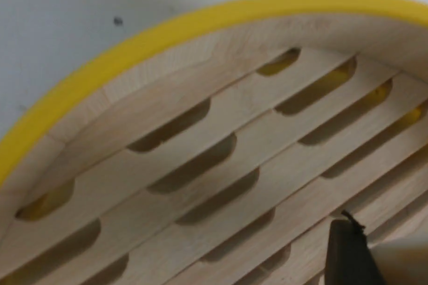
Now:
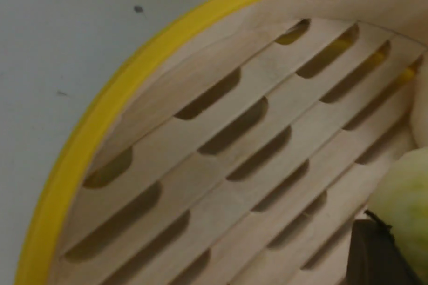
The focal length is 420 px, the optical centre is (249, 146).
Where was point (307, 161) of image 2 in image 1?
[272, 209]
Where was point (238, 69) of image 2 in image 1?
[208, 99]
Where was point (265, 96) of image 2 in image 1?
[234, 133]
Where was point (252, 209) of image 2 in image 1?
[200, 258]
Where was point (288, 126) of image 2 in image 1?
[256, 168]
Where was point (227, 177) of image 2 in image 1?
[176, 220]
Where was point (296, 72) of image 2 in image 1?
[275, 108]
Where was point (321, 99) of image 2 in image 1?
[299, 140]
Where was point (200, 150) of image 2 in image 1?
[149, 188]
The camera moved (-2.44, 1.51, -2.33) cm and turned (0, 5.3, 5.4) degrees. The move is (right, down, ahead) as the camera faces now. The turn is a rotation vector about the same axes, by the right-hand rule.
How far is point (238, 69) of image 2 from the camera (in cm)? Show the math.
In image 1: (208, 99)
Lens distortion: small
Corrected for the turn = (208, 99) rotated by (0, -5.3, -5.4) degrees = (164, 104)
Disparity in x = 164 - 238 = -74 px
Pixels from centre = 164 - 249 = -85 px
Depth = (focal length × move right - pixels from centre × move ahead) / disparity = (420 × (-2.44) - (-85) × (-2.33)) / (-74) = (-1024.8 - 198.05) / (-74) = -1222.85 / (-74) = 16.5 cm
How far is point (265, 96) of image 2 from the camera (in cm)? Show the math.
In image 1: (234, 133)
Lens distortion: small
Corrected for the turn = (234, 133) rotated by (0, -5.3, -5.4) degrees = (194, 136)
Disparity in x = 194 - 265 = -71 px
Pixels from centre = 194 - 249 = -55 px
Depth = (focal length × move right - pixels from centre × move ahead) / disparity = (420 × (-2.44) - (-55) × (-2.33)) / (-71) = (-1024.8 - 128.15) / (-71) = -1152.95 / (-71) = 16.2 cm
